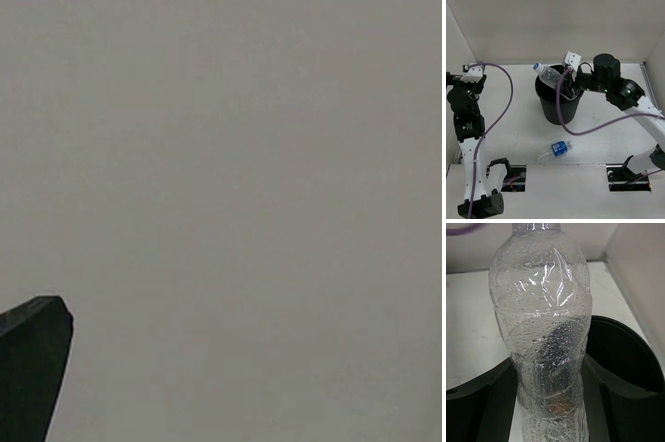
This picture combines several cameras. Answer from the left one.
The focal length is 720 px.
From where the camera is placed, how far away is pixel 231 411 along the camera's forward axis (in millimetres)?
369

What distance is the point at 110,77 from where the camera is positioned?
329 millimetres

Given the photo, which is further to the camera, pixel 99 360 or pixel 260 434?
pixel 260 434

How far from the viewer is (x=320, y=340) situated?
0.419 m

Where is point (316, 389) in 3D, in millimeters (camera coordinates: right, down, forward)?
(57, 99, 415)

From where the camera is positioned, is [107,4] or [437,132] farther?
[437,132]

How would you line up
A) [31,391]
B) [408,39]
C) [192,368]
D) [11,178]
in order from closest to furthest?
[31,391], [11,178], [192,368], [408,39]

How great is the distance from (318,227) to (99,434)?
0.580 feet

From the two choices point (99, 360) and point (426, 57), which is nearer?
point (99, 360)

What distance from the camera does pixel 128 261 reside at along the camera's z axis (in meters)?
0.332

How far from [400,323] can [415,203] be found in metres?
0.086

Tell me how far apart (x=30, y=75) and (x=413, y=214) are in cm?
29.1

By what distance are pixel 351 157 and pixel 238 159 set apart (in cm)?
9.9

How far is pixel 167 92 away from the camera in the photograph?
1.151 ft

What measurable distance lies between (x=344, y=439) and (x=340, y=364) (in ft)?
0.152

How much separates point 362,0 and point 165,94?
0.185 meters

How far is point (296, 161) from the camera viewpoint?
41.2 centimetres

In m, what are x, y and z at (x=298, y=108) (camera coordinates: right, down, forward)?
(0.046, -0.065, 0.416)

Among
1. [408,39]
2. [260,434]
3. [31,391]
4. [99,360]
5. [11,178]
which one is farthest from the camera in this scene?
[408,39]

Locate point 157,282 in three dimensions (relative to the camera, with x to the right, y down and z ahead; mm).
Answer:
(-28, 29, 341)

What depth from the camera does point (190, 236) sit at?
1.169 ft

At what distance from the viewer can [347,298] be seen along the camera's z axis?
17.29 inches

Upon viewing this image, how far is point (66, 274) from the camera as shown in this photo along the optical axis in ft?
1.016
